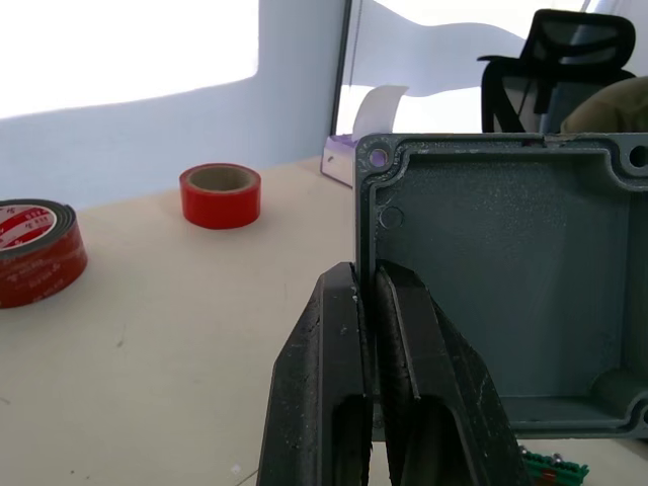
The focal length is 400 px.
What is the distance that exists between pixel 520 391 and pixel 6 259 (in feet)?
1.24

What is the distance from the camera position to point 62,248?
1.160ft

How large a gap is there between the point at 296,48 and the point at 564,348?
2.914 feet

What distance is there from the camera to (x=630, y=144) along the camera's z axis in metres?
0.09

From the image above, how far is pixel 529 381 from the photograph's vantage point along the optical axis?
0.355ft

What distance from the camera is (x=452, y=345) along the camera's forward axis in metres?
0.07

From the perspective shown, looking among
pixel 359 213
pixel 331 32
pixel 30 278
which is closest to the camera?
pixel 359 213

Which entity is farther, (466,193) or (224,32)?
(224,32)

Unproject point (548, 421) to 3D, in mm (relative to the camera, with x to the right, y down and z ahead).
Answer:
(56, 45, 99)

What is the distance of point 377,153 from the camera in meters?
0.09

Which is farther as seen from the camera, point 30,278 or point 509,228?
point 30,278

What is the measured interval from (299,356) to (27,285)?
0.37 m

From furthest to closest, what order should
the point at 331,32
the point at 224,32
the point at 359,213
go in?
the point at 331,32, the point at 224,32, the point at 359,213

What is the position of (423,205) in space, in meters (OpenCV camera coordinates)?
(0.026, -0.009, 0.104)

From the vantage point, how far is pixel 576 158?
0.10m

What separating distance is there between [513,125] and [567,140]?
38.51 inches

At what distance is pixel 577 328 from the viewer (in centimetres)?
10.8

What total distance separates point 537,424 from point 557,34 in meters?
1.07

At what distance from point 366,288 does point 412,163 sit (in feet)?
0.12

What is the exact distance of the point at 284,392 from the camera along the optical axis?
0.199 feet

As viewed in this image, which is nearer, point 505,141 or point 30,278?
point 505,141

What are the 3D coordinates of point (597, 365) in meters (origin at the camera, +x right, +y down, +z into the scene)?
(0.074, 0.034, 0.108)

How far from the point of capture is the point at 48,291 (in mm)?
349
